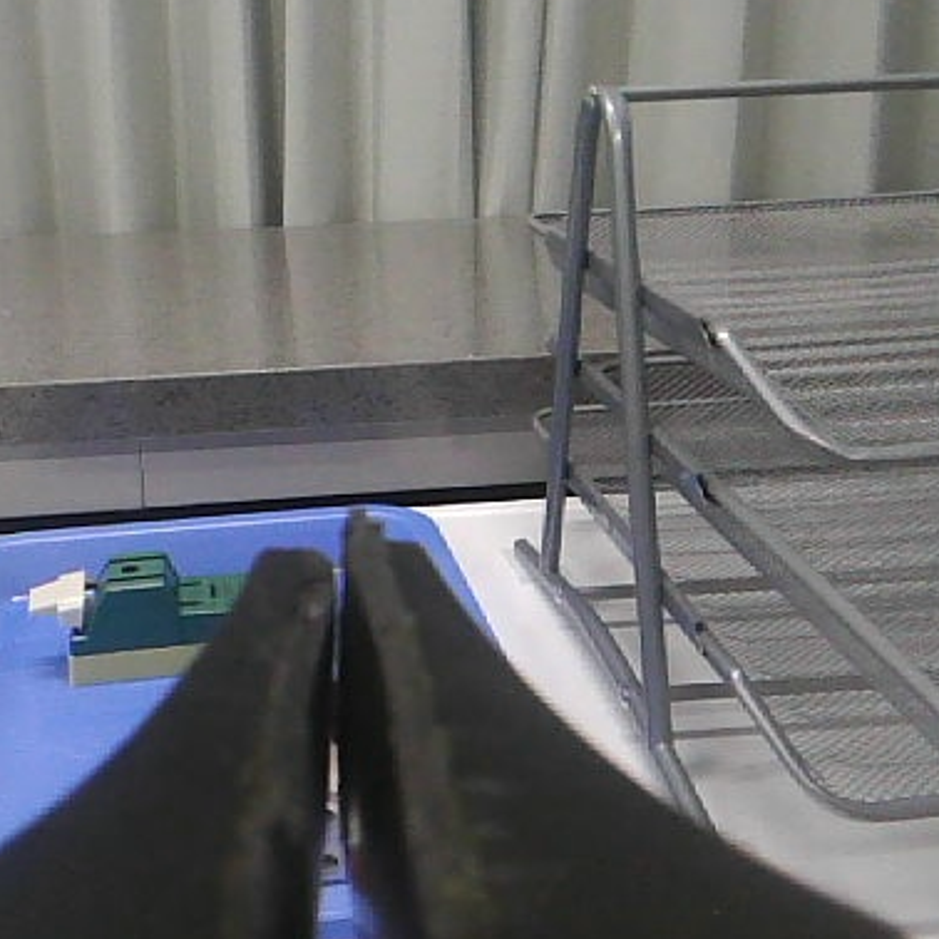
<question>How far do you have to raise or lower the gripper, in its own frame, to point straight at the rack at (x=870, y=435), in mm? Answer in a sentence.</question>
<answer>In the gripper's frame, the vertical correction needed to align with the rack at (x=870, y=435) is 101 millimeters down.</answer>
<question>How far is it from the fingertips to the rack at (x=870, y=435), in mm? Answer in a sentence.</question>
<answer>Distance from the claw tips to the rack is estimated at 347 millimeters.</answer>
